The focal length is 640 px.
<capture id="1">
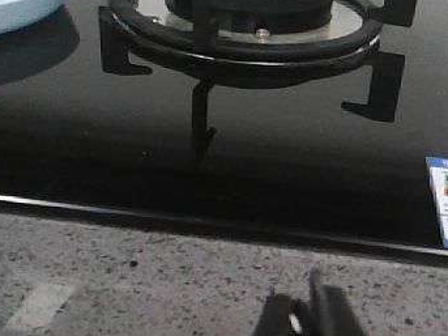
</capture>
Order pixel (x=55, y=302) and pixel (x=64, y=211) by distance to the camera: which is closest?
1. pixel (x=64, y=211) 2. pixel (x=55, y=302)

2

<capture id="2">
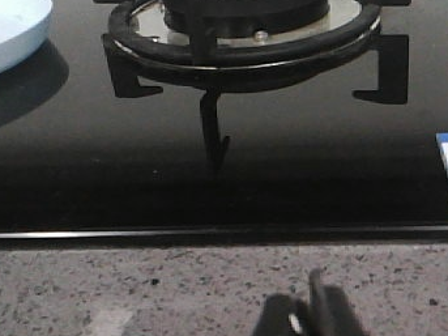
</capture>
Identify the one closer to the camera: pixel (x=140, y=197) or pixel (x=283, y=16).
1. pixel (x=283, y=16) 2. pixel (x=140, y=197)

2

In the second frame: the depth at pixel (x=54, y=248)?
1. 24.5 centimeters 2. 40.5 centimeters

1

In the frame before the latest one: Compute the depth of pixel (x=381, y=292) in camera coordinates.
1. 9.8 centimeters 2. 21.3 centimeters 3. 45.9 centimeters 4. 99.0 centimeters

2

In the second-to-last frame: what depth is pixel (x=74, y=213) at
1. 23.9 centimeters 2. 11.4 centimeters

1

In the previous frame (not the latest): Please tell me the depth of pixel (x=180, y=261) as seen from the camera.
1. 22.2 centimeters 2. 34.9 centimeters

1

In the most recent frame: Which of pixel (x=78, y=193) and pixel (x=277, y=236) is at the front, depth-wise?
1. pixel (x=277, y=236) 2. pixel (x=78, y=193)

1

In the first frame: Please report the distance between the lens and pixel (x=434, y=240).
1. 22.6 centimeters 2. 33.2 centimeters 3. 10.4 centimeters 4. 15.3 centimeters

1

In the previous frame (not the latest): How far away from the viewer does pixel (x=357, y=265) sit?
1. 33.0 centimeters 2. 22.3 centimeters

2

